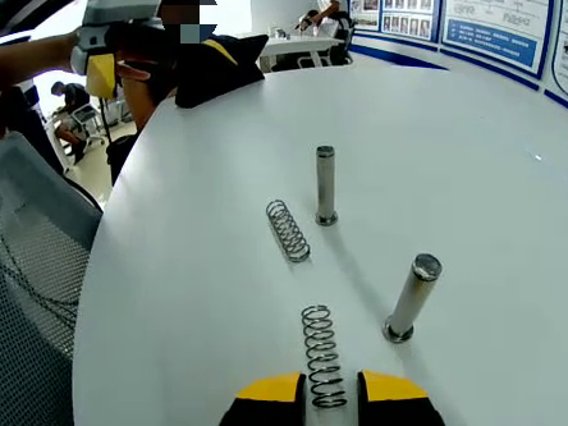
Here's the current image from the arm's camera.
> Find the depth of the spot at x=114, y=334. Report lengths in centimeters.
Approximately 14 centimeters.
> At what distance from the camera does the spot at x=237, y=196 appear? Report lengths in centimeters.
About 24 centimeters.
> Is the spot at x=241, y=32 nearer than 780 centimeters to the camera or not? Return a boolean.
true
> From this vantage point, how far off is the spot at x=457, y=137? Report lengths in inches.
It's about 12 inches away.
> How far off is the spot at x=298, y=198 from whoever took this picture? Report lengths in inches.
It's roughly 9 inches from the lens.
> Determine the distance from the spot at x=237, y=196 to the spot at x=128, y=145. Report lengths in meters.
It's about 0.79 meters.
